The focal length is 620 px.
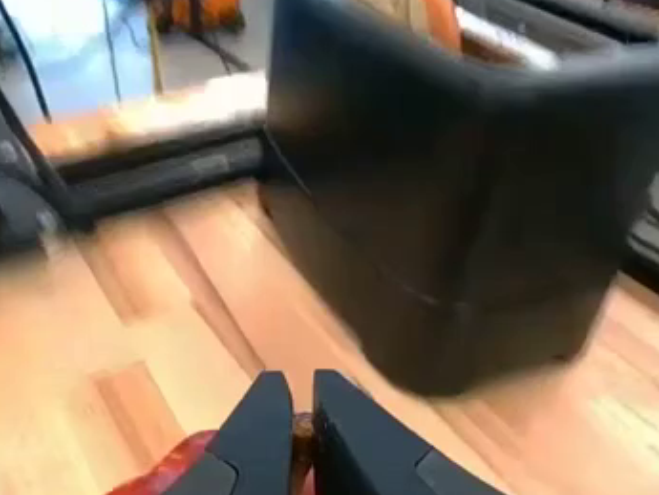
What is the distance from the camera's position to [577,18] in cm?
31.7

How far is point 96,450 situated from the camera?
26.8 cm

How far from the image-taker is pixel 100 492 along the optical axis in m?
0.251

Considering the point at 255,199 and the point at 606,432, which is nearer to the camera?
the point at 606,432

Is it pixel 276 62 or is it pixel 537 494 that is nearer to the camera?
pixel 537 494

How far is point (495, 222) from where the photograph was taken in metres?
0.263

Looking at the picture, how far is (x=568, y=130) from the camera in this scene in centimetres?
25.2

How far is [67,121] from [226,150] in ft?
0.521

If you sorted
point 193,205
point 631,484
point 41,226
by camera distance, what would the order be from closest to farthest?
point 631,484 → point 41,226 → point 193,205

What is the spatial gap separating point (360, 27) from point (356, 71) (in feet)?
0.061

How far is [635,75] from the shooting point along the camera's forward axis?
0.256 meters

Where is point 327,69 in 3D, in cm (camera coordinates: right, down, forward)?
(-0.3, -8.8, 31.6)

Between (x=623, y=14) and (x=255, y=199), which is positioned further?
(x=255, y=199)

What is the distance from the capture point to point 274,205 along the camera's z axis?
0.412 meters

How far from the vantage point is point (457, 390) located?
318mm

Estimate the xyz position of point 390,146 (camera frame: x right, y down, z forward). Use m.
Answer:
(0.025, -0.044, 0.281)

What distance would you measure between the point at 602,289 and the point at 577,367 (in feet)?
0.161

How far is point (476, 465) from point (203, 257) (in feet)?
0.671

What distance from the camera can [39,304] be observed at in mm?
340

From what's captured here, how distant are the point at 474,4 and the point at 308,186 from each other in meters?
0.130

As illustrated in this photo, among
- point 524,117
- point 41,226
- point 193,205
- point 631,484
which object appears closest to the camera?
point 524,117

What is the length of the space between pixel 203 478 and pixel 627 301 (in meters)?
0.384

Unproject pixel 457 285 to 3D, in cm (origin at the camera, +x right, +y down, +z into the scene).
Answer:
(5.4, 1.7, 27.9)
